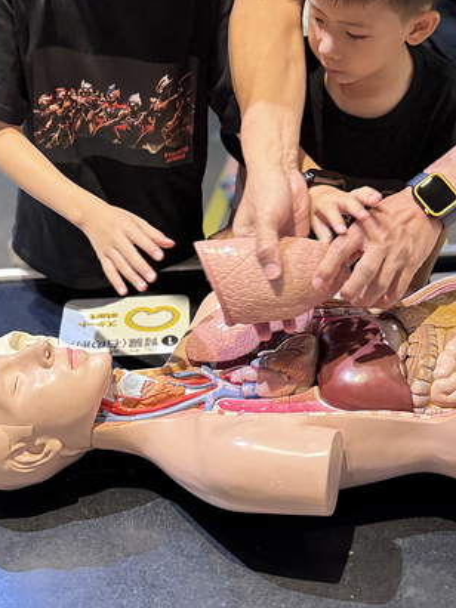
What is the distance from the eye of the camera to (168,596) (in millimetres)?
1208

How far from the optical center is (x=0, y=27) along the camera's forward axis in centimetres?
135

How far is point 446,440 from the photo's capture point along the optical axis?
3.94 ft

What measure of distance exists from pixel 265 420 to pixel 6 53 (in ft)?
2.28

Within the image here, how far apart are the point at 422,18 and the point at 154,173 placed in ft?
1.77

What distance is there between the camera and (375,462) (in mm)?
1224

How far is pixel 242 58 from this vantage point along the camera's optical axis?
1.32 meters

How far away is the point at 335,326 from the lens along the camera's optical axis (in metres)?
1.29

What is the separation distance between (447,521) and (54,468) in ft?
1.91

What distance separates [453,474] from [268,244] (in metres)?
0.43

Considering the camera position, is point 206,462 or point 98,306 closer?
point 206,462

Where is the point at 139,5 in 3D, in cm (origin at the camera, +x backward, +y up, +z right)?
(-136, 46, -14)

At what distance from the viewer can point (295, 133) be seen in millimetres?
1310

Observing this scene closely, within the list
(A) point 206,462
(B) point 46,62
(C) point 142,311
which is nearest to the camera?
(A) point 206,462

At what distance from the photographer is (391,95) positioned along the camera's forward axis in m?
1.40

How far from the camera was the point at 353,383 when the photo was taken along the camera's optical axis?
122 cm

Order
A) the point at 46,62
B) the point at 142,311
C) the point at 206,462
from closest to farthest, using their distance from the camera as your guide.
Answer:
1. the point at 206,462
2. the point at 46,62
3. the point at 142,311

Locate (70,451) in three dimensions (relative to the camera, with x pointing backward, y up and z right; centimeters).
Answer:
(-128, -21, -23)

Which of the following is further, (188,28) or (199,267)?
(199,267)

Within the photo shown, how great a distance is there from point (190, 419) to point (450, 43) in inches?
32.5

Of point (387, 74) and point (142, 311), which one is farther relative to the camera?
point (142, 311)

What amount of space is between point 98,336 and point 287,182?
542 mm

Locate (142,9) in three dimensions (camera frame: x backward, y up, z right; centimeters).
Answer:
(-137, 46, -13)
